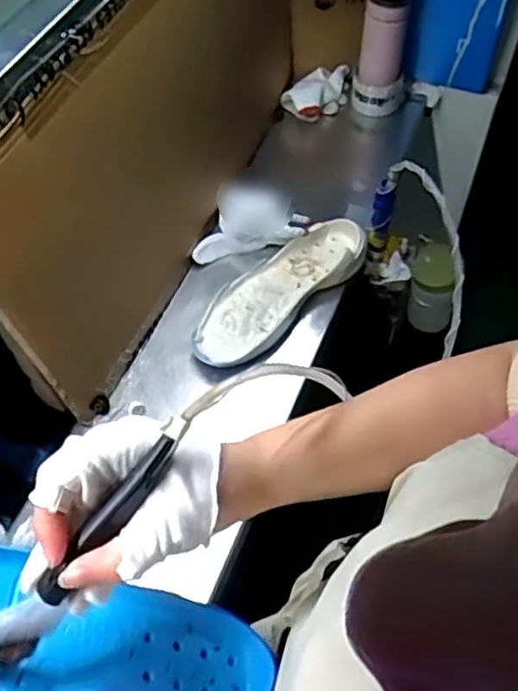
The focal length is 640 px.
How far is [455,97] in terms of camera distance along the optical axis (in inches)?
43.45

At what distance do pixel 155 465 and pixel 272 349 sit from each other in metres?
0.504

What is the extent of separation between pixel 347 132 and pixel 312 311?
0.396m

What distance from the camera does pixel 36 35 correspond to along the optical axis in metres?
0.503

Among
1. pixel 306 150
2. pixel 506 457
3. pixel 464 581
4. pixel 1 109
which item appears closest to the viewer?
pixel 464 581

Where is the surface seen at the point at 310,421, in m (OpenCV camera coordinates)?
(0.030, 0.044, 0.381)

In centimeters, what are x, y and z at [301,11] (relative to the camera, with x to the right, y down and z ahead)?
(7.2, -56.3, 105.4)

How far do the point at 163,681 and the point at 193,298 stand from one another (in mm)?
567

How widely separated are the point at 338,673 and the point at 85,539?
0.132 metres

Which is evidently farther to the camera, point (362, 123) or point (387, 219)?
point (362, 123)

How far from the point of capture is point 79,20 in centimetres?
54.0

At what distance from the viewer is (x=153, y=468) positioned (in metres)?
0.327

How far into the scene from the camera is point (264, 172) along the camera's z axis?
1132 millimetres

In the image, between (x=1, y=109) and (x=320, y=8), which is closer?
(x=1, y=109)

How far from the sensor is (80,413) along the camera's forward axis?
76.8cm

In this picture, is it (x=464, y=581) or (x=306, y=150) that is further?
(x=306, y=150)

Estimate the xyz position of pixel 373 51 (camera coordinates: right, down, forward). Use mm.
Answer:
(180, -463, 987)

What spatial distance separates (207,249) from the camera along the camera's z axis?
0.903 meters

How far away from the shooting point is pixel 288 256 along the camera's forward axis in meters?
0.894

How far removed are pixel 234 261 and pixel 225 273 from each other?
2.1 cm

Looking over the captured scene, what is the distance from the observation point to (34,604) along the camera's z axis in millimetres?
328

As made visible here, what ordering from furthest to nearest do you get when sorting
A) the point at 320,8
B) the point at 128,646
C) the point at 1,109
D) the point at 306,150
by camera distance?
1. the point at 306,150
2. the point at 320,8
3. the point at 1,109
4. the point at 128,646

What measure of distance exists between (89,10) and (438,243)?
604mm
